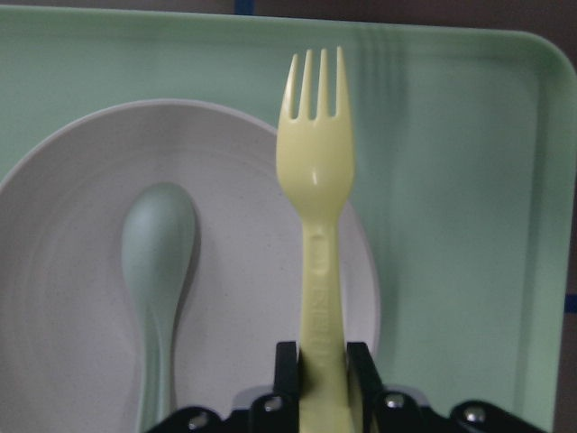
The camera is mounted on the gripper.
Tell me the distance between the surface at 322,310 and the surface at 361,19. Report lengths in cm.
15.7 centimeters.

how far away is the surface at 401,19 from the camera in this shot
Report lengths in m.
0.219 meters.

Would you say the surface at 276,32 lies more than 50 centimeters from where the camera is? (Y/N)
N.

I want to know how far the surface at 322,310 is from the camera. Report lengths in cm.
14.6 centimeters.

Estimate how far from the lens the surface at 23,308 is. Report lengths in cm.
21.2 centimeters.

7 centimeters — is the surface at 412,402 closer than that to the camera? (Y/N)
N.

